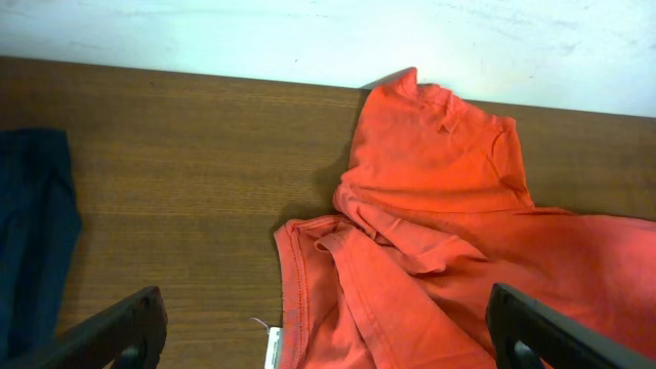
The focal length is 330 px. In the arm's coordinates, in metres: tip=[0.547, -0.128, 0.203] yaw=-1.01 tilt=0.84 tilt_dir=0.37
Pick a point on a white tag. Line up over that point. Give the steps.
White tag: at (274, 346)
Going straight down, the gripper lands at: (277, 308)
Gap right in the picture ≈ -0.001 m
Gap up in the picture ≈ -0.029 m
Picture right, in the arm's axes = (cos(yaw), sin(yaw)) = (cos(-1.01), sin(-1.01)) = (0.532, -0.847)
Picture up, in the arm's axes = (-sin(yaw), cos(yaw)) = (0.847, 0.532)
Move = gap right · picture right + gap up · picture up = -0.001 · (0.532, -0.847) + (-0.029) · (0.847, 0.532) = (-0.025, -0.015) m
Target = tip + move = (0.547, -0.128) + (-0.025, -0.015) = (0.522, -0.143) m
Length of the move = √((-0.025)² + (-0.015)²) = 0.029 m
Lined up before moving (within 0.02 m)? 0.029 ≥ 0.02, so no
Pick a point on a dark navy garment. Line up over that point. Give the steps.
Dark navy garment: at (39, 216)
Going straight down, the gripper lands at: (277, 308)
Gap right in the picture ≈ -0.186 m
Gap up in the picture ≈ 0.063 m
Picture right, in the arm's axes = (cos(yaw), sin(yaw)) = (cos(-1.01), sin(-1.01)) = (0.532, -0.847)
Picture up, in the arm's axes = (-sin(yaw), cos(yaw)) = (0.847, 0.532)
Move = gap right · picture right + gap up · picture up = -0.186 · (0.532, -0.847) + 0.063 · (0.847, 0.532) = (-0.046, 0.191) m
Target = tip + move = (0.547, -0.128) + (-0.046, 0.191) = (0.501, 0.063) m
Length of the move = √((-0.046)² + 0.191²) = 0.196 m
Lined up before moving (within 0.02 m)? 0.196 ≥ 0.02, so no
